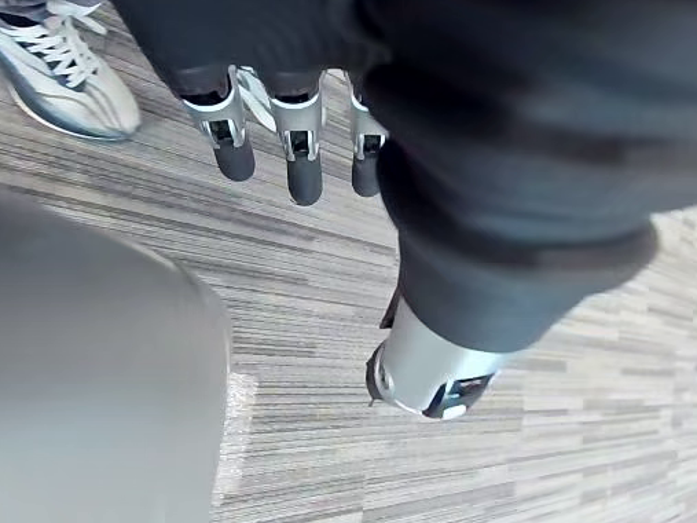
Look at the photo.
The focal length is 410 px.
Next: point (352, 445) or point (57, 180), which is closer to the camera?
point (57, 180)
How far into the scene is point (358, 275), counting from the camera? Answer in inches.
29.5
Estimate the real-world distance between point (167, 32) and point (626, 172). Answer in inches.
5.5
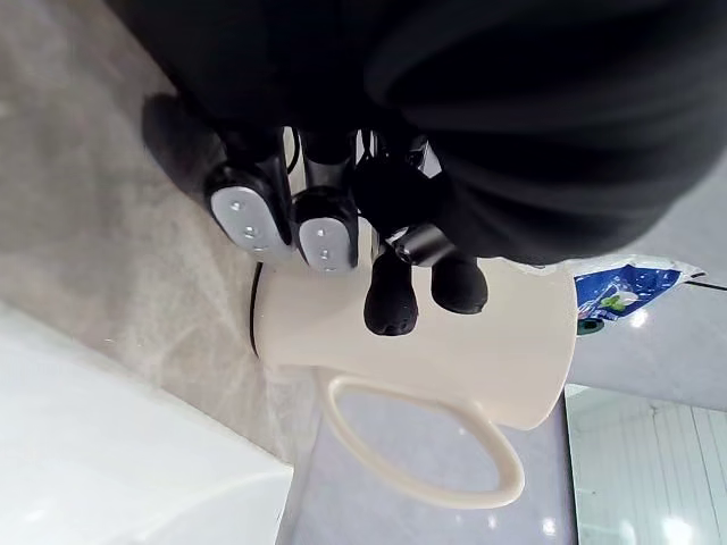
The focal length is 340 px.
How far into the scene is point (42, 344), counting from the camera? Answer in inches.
2.6
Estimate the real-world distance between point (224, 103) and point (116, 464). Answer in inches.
4.3
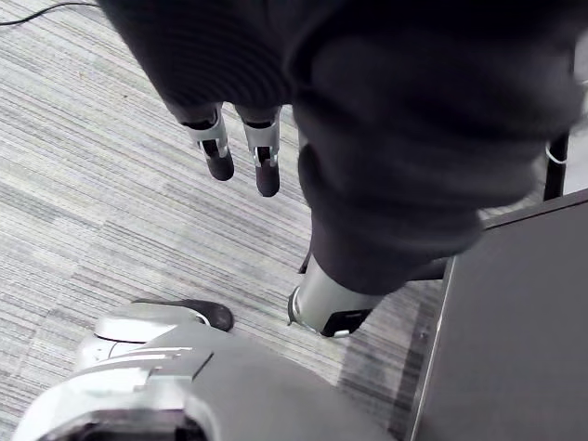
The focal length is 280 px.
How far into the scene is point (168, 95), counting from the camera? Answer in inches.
3.5
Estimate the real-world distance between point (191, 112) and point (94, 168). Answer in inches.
22.3
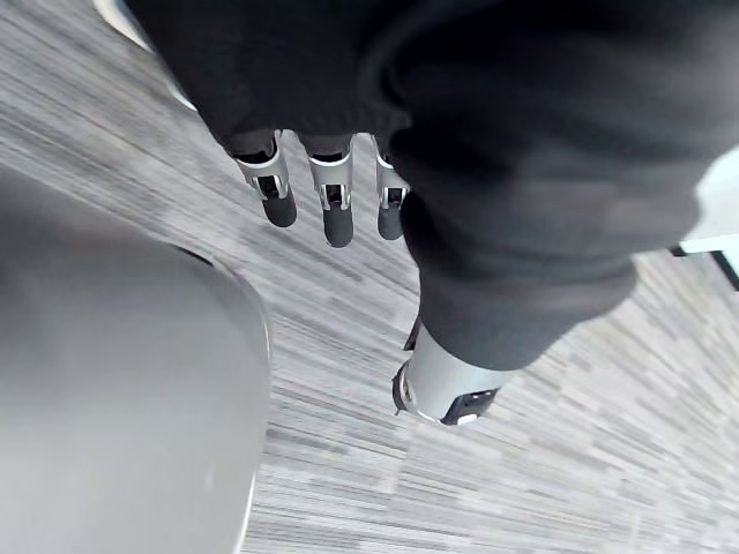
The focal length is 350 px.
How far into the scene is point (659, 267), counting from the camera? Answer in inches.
52.5
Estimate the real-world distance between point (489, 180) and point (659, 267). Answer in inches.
65.3
